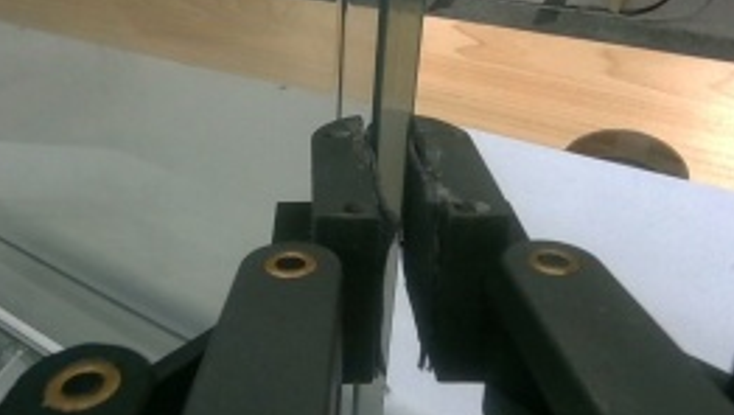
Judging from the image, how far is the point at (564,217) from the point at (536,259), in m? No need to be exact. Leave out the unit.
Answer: 0.15
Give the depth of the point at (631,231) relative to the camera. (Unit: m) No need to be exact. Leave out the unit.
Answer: 0.21
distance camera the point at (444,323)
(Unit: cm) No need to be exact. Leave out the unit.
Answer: 8
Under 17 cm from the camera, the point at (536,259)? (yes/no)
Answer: yes
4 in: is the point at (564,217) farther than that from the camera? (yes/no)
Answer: yes
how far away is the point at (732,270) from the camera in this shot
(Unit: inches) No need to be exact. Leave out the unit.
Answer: 8
